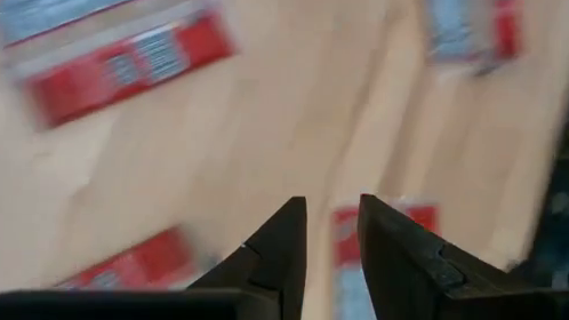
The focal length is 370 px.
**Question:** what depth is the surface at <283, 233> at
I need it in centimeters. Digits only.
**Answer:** 7.8

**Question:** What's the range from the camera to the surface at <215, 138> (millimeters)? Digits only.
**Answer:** 316

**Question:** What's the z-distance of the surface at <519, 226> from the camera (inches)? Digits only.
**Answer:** 15.0

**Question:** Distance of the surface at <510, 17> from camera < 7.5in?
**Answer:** no

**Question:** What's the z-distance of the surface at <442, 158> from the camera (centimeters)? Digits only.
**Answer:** 36.1

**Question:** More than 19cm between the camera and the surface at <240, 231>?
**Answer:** yes

